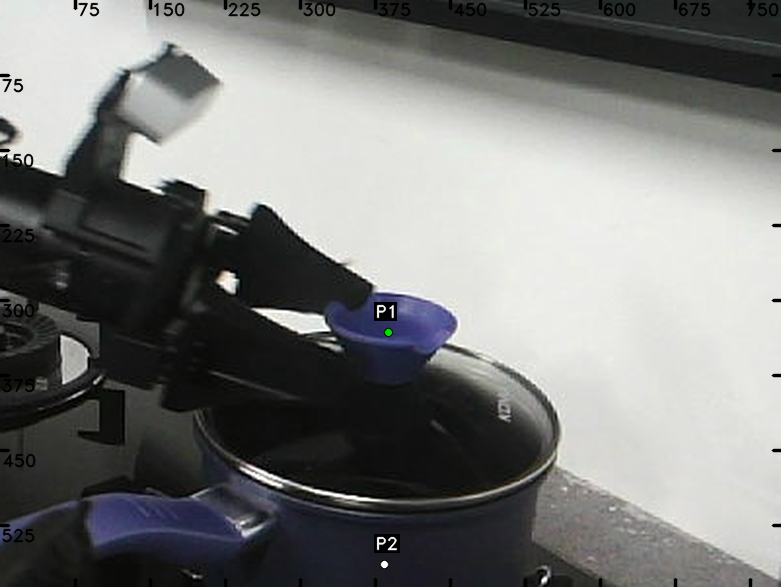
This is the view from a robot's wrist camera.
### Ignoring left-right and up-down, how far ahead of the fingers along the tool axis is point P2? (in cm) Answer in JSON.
{"estimate_cm": 22.8}

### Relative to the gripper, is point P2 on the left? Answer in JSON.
{"estimate": true}

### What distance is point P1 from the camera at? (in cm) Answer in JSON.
{"estimate_cm": 42.7}

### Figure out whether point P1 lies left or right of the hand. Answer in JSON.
{"estimate": "left"}

